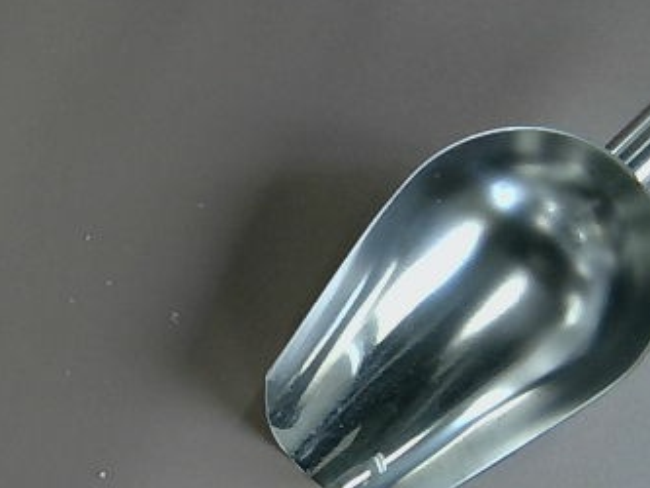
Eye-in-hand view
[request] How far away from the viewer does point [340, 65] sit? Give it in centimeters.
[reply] roughly 35.2 centimeters
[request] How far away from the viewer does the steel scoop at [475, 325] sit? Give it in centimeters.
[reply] roughly 32.7 centimeters
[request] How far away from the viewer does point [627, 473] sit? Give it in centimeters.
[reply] roughly 34.4 centimeters
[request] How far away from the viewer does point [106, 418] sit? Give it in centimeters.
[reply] roughly 31.9 centimeters
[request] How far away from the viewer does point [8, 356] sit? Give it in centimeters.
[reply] roughly 31.7 centimeters
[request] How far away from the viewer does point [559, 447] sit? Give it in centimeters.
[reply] roughly 34.2 centimeters
